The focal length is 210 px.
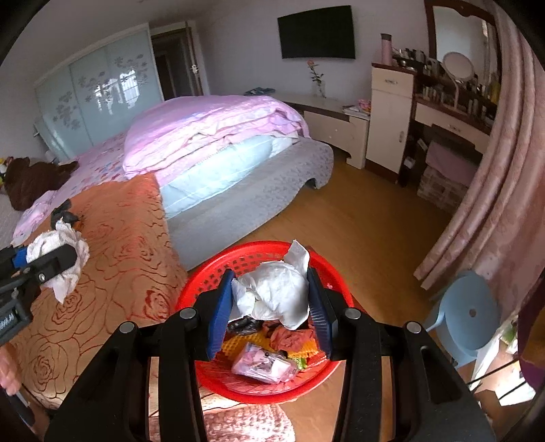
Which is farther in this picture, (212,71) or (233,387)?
(212,71)

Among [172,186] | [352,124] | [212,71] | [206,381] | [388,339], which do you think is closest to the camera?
[388,339]

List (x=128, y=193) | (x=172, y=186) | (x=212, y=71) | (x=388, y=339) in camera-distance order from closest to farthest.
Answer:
(x=388, y=339) → (x=128, y=193) → (x=172, y=186) → (x=212, y=71)

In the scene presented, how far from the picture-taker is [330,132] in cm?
148.5

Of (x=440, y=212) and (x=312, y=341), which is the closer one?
(x=312, y=341)

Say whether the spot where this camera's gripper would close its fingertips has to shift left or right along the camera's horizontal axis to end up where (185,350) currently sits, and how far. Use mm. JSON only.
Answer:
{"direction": "left", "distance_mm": 30}

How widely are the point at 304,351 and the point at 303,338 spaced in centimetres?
2.8

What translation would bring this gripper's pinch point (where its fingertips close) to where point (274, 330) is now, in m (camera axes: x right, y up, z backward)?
(0.004, -0.110, -0.133)

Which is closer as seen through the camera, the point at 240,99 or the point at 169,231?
the point at 169,231

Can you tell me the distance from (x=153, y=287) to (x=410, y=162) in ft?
4.88

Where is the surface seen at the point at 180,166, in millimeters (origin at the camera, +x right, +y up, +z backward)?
(-369, 237, -780)

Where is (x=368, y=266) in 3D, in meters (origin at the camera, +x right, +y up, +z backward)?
(0.435, -0.187, -0.855)

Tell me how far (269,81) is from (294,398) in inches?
113.74

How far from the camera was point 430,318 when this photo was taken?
1.453 ft

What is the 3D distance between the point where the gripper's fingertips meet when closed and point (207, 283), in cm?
17.5

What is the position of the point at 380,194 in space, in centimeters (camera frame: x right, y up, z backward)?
(70.0, 18.7, -120.3)

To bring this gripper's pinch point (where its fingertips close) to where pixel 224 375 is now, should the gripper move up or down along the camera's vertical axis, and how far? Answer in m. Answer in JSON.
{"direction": "down", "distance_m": 0.152}

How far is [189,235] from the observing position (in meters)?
0.83

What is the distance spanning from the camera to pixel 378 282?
78.4cm

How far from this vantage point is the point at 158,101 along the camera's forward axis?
2.82m

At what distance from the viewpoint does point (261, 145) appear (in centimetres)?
96.0

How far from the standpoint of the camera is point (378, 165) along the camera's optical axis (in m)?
1.32

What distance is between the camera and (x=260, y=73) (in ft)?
7.46

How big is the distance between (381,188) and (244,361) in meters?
1.34

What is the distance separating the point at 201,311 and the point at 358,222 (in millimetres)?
1093

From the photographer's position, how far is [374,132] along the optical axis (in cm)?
119.1

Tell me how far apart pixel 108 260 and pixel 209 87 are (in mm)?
4514
